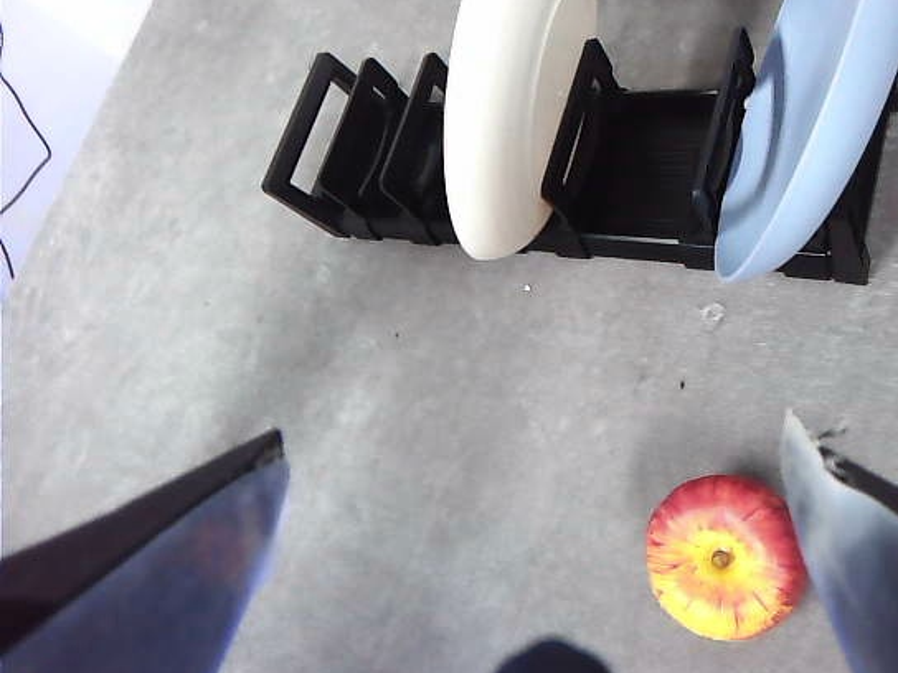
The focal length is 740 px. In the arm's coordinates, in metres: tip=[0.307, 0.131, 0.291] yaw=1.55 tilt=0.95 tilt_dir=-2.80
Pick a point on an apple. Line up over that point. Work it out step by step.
Apple: pixel (722, 560)
Spot straight below the gripper: (768, 601)
Error right in the image ≈ -0.016 m
Error up in the image ≈ 0.016 m
Image right, in the arm's axes = (cos(yaw), sin(yaw)) = (cos(1.55), sin(1.55)) = (0.021, 1.000)
Image up, in the arm's axes = (-sin(yaw), cos(yaw)) = (-1.000, 0.021)
Move = error right × image right + error up × image up = -0.016 × (0.021, 1.000) + 0.016 × (-1.000, 0.021) = (-0.016, -0.016) m
New position = tip + move = (0.307, 0.131) + (-0.016, -0.016) = (0.291, 0.115) m
Distance to move = √((-0.016)² + (-0.016)²) = 0.023 m
Lined up already (within 0.02 m)? 0.023 ≥ 0.02, so no
